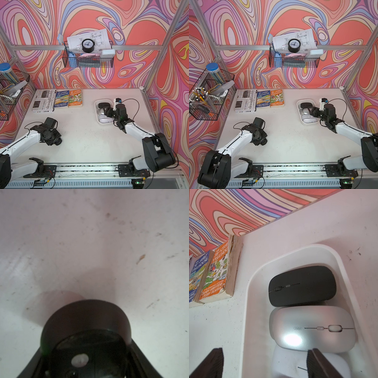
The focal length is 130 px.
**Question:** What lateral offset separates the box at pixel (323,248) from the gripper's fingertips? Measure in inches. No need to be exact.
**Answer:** Estimate: 3 inches right.

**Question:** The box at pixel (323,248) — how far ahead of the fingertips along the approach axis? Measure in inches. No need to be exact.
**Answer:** It's 5 inches.

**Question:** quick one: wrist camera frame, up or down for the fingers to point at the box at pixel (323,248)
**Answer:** Shift up, then it points at the box at pixel (323,248).

